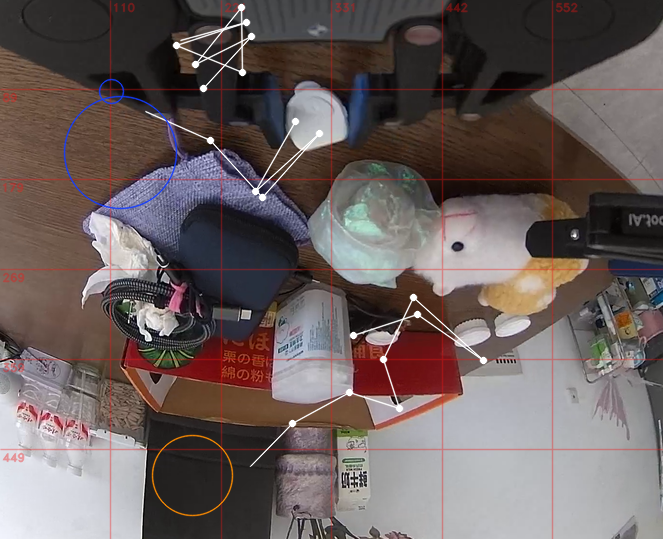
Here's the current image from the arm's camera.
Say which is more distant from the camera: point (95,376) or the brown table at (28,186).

point (95,376)

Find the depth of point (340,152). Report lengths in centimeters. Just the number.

18.2

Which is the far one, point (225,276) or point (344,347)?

point (344,347)

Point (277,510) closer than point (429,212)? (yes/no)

No

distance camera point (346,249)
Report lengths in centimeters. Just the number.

17.1

